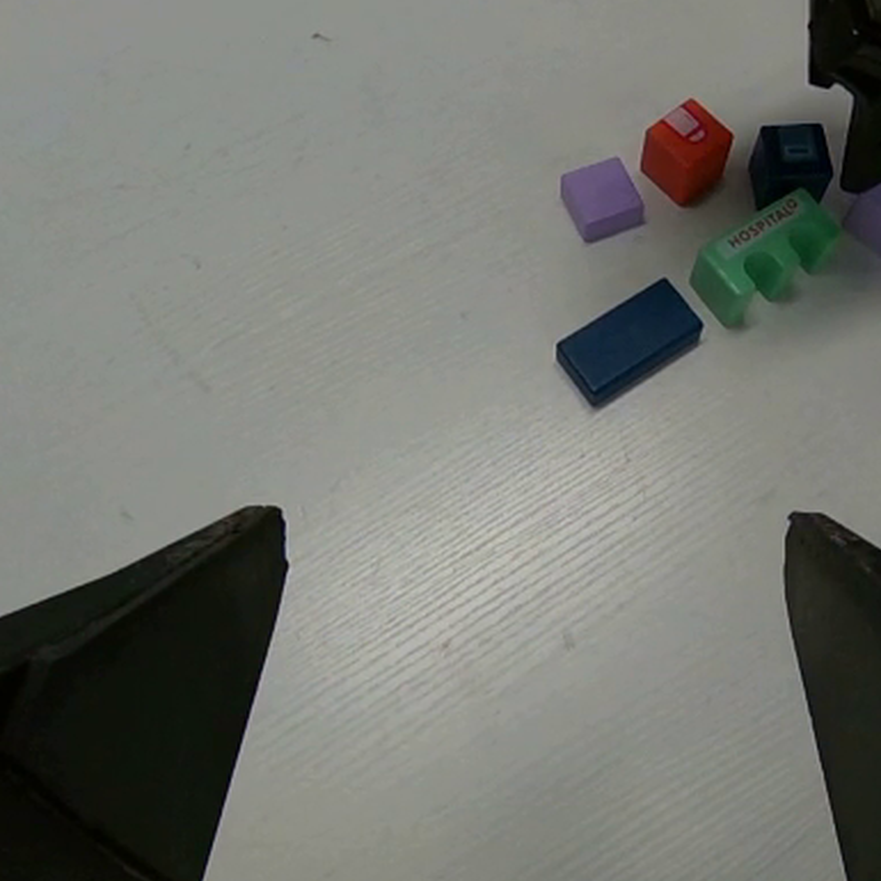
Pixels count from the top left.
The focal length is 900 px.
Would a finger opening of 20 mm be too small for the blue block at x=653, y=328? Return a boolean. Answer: true
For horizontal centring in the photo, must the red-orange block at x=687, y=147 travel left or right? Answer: left
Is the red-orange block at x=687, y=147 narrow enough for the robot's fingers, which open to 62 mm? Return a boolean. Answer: true
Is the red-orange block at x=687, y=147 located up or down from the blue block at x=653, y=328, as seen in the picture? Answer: up
